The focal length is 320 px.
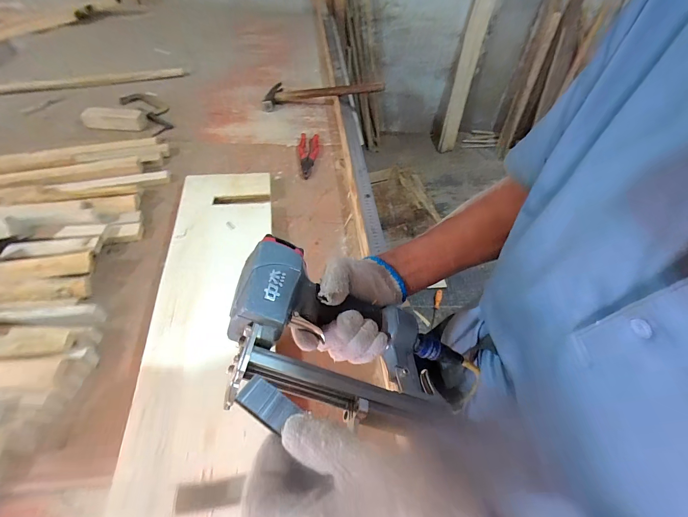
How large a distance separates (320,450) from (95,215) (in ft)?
2.440

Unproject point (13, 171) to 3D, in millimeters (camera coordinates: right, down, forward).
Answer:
(-764, -201, 743)

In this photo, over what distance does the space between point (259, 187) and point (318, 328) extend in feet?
1.810

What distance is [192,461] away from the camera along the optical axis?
16.46 inches

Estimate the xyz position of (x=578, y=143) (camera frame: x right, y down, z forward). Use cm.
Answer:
(18.1, -8.9, 24.9)

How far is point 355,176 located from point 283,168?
8.22 inches

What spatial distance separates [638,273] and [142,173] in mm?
922

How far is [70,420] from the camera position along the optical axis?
1.517ft

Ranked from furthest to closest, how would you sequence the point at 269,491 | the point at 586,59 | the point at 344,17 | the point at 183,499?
the point at 586,59 → the point at 344,17 → the point at 183,499 → the point at 269,491

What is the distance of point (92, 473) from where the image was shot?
16.98 inches

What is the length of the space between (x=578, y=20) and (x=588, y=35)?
0.150m

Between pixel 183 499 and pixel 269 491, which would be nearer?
pixel 269 491

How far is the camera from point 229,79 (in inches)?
42.19

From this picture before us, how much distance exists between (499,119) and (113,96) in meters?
2.143

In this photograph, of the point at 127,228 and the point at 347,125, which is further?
the point at 347,125

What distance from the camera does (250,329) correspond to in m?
0.264

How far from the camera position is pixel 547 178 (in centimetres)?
27.8

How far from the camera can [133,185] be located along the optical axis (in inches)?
29.81

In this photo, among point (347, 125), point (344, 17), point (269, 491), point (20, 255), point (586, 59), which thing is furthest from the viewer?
point (586, 59)

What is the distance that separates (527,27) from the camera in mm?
1814

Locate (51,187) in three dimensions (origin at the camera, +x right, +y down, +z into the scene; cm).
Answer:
(-66.4, -16.2, 73.1)

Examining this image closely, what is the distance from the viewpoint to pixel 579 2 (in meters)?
1.702

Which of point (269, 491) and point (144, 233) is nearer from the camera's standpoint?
point (269, 491)
